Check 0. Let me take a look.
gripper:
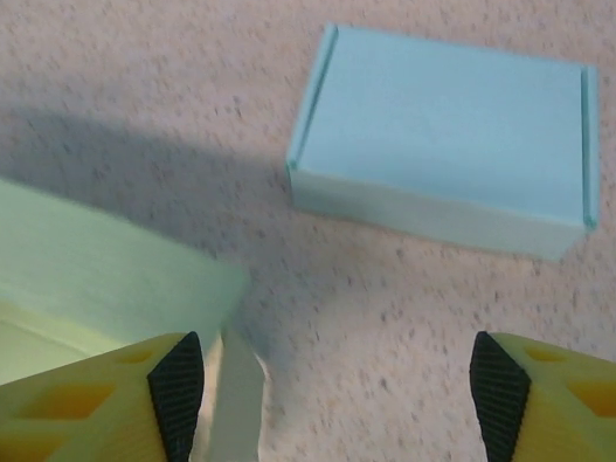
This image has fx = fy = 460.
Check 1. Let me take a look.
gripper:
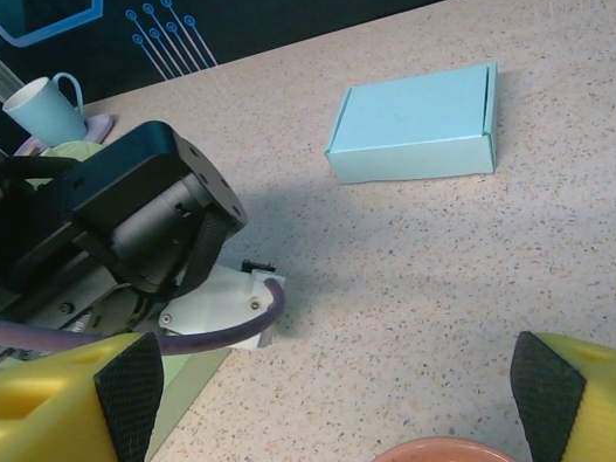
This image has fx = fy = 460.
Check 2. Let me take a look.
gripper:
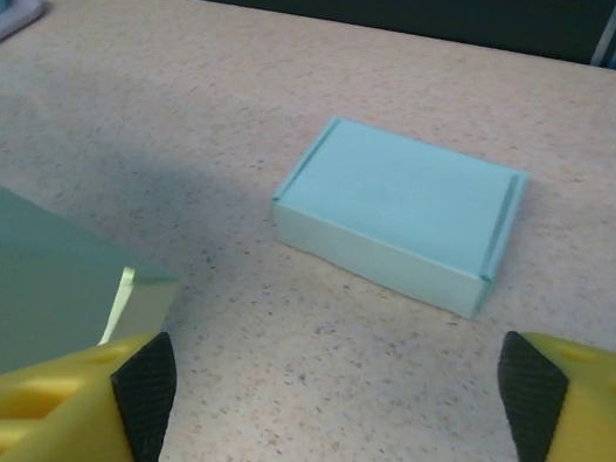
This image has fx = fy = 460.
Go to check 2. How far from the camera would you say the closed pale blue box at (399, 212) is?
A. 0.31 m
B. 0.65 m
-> A
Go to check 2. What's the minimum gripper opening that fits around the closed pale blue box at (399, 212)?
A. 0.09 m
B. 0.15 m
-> B
